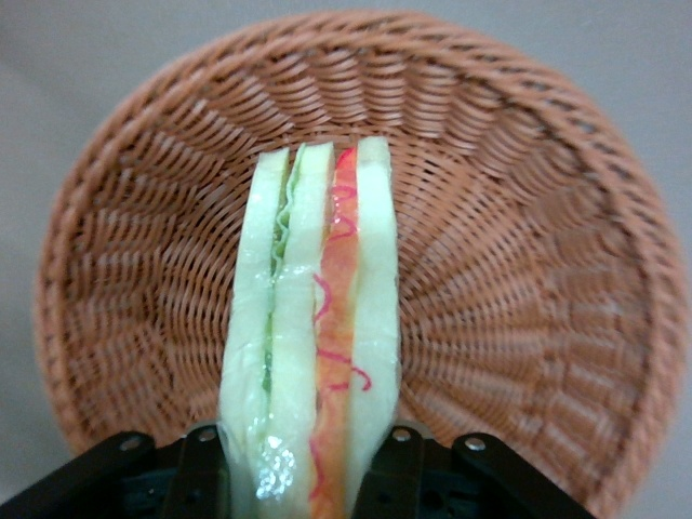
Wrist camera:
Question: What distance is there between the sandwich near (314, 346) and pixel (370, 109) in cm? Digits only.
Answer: 12.4

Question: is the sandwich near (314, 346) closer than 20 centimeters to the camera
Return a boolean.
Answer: True

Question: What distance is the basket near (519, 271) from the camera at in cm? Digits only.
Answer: 21.6

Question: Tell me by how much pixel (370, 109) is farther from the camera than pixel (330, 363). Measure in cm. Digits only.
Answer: 7.9

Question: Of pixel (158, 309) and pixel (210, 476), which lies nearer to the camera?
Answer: pixel (210, 476)

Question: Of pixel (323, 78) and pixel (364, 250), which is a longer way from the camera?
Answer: pixel (323, 78)

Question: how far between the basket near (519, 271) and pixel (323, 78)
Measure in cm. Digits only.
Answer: 13.4

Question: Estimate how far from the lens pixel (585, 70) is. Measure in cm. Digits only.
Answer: 20.8

